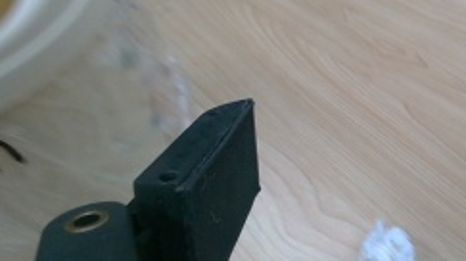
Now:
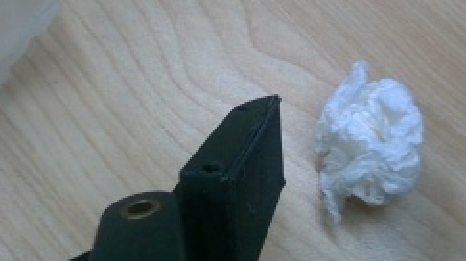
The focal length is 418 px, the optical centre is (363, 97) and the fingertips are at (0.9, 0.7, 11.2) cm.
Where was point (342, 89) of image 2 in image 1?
[370, 234]
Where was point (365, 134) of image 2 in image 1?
[385, 258]
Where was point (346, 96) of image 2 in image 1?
[373, 238]
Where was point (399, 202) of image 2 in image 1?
out of view
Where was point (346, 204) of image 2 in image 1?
out of view
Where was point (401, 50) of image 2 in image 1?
[405, 207]
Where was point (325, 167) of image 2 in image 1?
out of view
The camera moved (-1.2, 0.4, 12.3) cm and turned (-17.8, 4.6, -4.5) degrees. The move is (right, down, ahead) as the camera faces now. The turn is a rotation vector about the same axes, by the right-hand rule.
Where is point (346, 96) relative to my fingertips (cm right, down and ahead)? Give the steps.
Match in image 1: (373, 238)
Lens distortion: small
With the camera's turn undone = (373, 238) rotated by (17.8, -4.6, 4.5) degrees = (334, 102)
Shift in x = 334 - 346 = -12 px
Pixels from centre = 334 - 363 = -29 px
Depth = (focal length × move right - pixels from centre × move ahead) / shift = (418 × (-1.2) - (-29) × 12.3) / (-12) = (-501.6 - (-356.7)) / (-12) = -144.9 / (-12) = 12.1 cm
Right of the camera = (x - centre x) × depth / focal length = (346 - 363) × 12.1 / 418 = -0.5 cm
Down from the camera = (y - centre y) × depth / focal length = (96 - 97) × 12.1 / 418 = 0.0 cm
Offset = (right, down, depth) - fingertips = (-0.5, 0.0, 12.1) - (0.9, 0.7, 11.2) = (-1.4, -0.7, 0.9) cm
Between the fingers? maybe
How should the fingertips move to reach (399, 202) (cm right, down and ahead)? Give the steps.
Match in image 1: out of view, so can't triangulate
Depth by eye ≈ 13.1 cm
Right of the camera = (x - centre x) × depth / focal length = (399 - 363) × 13.1 / 418 = 1.1 cm
Down from the camera = (y - centre y) × depth / focal length = (202 - 97) × 13.1 / 418 = 3.3 cm
Offset = (right, down, depth) - fingertips = (1.1, 3.3, 13.1) - (0.9, 0.7, 11.2) = (0.2, 2.6, 1.9) cm
Between the fingers? no
